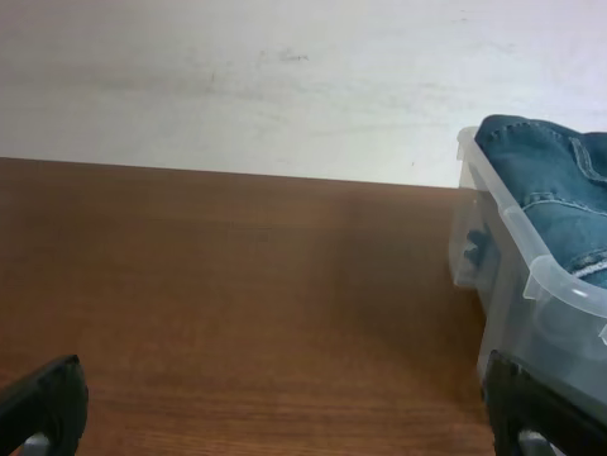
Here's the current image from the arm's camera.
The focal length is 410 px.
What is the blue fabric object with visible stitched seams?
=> A denim item, apparently a garment
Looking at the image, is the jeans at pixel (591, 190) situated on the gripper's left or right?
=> Right.
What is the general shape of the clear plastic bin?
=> The bin appears rectangular, with rounded corners.
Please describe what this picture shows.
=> The picture shows a brown wooden surface against a pale wall, with a clear plastic bin holding a blue denim item at the right and two dark gripper fingers at the lower edges.
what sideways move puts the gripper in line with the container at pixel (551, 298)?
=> Right: 5.2 inches.
